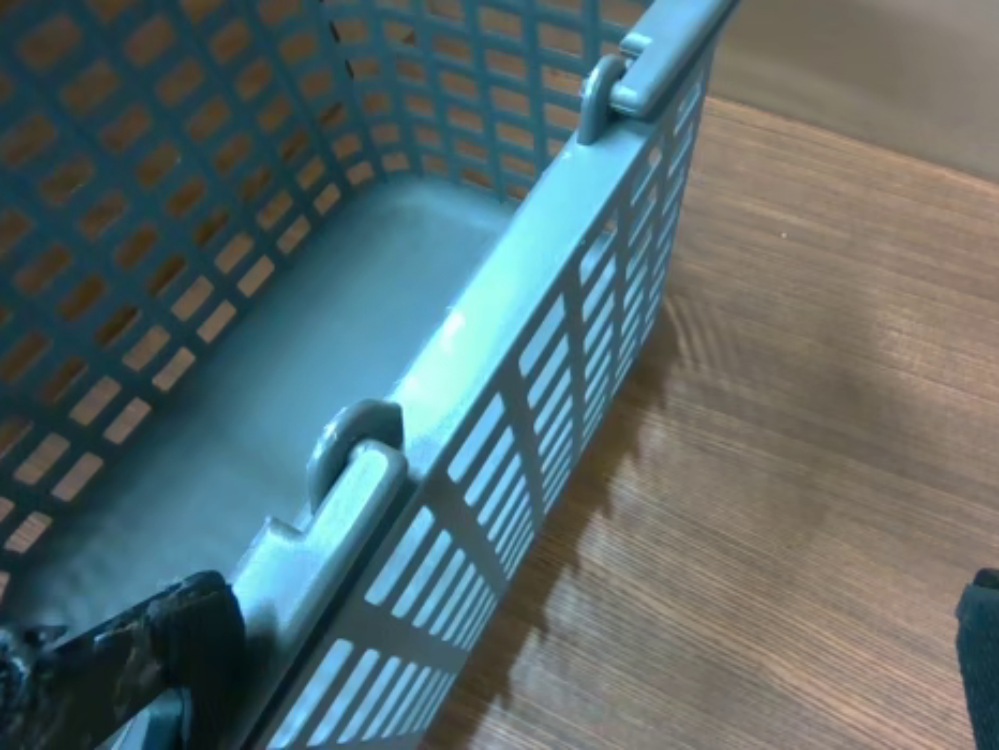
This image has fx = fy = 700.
the grey plastic lattice basket @ (189, 129) offset left or right of the jaws:
21.2 cm to the left
the grey plastic lattice basket @ (189, 129) forward distance from tips along the tool axis:
29.9 cm
